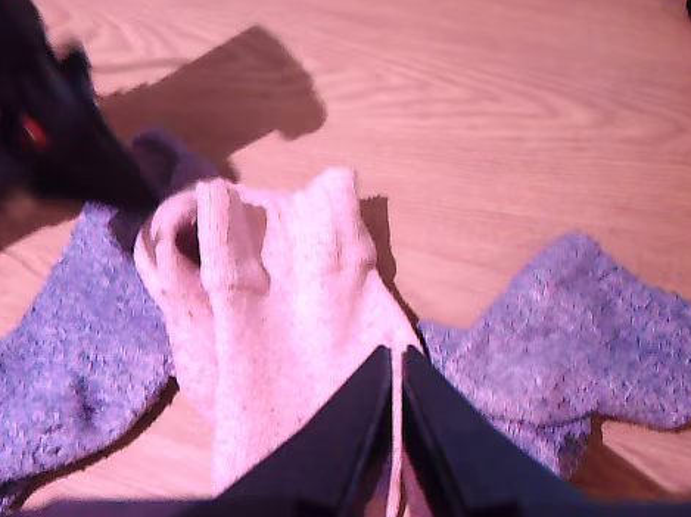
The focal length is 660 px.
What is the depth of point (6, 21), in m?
0.258
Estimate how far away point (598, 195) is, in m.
0.363
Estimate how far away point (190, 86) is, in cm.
42.5
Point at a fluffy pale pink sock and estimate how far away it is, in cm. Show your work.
Position in the image: (265, 285)
Edges: (200, 410), (414, 335)
Size in pixels = sqrt((414 - 200)**2 + (410 - 335)**2) = 227 px
Actual size ~ 10.4 cm
Depth = focal length * actual size / size in pixels = 660 * 10.4 / 227 = 30.2 cm
